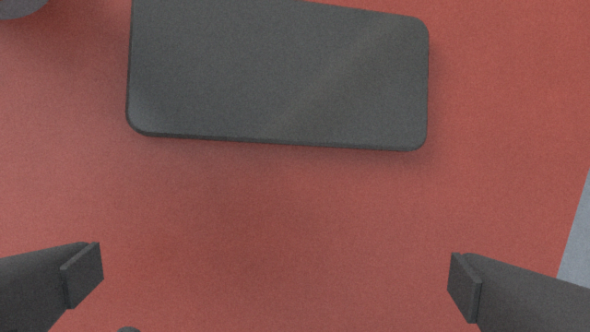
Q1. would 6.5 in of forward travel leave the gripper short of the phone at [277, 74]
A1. Nope.

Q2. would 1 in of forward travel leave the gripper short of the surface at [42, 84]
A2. Yep.

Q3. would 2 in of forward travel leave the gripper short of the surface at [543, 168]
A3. Yep.

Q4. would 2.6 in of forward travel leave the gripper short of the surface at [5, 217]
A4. Nope.

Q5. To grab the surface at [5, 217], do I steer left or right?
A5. left

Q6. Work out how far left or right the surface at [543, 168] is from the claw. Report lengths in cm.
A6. right: 14

